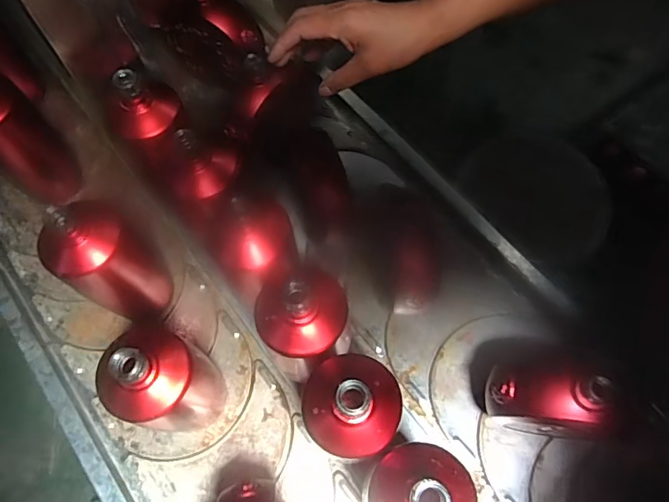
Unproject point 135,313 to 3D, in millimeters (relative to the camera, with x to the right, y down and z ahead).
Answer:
(-240, 75, 610)

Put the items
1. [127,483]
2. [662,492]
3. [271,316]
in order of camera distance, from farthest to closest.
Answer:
[127,483] > [662,492] > [271,316]

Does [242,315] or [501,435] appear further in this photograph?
[242,315]

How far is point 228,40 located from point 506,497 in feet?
2.07

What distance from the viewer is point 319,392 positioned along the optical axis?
0.40m

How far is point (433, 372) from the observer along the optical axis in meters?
0.59

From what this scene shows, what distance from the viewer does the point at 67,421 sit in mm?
558

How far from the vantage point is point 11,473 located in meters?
1.18

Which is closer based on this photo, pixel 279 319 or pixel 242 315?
pixel 279 319

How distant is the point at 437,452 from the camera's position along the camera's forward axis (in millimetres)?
386

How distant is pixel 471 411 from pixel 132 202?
50.9cm

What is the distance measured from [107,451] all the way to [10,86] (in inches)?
19.18

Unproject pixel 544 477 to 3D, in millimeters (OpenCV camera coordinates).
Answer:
(227, 244, 546)

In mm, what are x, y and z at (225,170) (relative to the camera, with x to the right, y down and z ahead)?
(-107, -79, 496)

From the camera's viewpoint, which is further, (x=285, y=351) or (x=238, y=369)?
(x=238, y=369)

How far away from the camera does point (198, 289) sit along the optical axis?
63.1cm

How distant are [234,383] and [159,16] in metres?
0.55

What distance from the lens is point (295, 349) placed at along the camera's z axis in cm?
41.8

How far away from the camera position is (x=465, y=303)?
0.61 meters

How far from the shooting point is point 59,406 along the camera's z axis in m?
0.56

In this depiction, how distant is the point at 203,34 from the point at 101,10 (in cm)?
17.7

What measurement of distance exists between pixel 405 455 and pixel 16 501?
118.2 cm

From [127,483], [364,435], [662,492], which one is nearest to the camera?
[364,435]
